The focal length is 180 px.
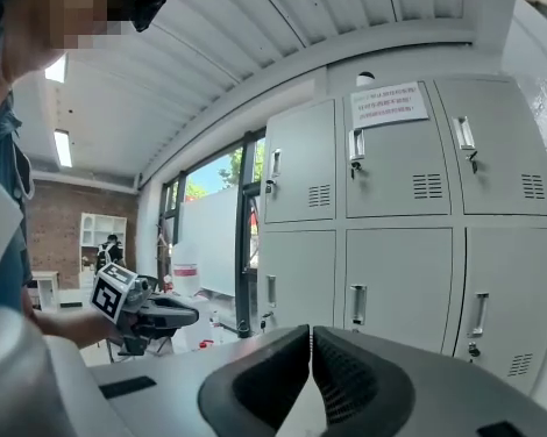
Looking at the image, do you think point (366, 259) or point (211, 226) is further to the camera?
point (211, 226)

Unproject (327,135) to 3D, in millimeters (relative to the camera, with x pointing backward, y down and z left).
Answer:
(-532, -275, -166)

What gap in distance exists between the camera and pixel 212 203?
237.4 cm

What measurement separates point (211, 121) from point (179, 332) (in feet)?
7.417

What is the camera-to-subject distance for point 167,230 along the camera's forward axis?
3456 millimetres

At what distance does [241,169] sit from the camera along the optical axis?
1.965 metres

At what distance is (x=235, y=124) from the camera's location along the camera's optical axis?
192.9 centimetres

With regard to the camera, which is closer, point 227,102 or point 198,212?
point 227,102

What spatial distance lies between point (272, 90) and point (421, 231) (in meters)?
1.754

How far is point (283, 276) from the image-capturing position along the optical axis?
1.815 ft

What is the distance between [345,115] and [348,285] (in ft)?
1.725

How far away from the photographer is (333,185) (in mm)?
491

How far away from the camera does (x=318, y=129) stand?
559mm

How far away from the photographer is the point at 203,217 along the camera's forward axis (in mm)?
2486

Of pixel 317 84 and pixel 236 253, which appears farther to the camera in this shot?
pixel 236 253

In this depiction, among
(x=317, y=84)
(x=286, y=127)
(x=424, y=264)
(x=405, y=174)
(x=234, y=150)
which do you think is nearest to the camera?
(x=424, y=264)

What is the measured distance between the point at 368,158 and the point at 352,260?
0.950 ft

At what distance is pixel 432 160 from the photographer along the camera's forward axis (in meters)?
0.323

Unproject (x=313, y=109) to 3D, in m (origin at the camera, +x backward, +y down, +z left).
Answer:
(-0.587, -0.401, -0.131)

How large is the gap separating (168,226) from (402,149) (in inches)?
155.59

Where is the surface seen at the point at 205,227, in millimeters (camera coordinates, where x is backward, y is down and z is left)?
(-2414, 107, 939)

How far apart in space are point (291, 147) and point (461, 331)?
0.750 metres

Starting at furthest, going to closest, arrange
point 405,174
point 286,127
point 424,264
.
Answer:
point 286,127 > point 405,174 > point 424,264
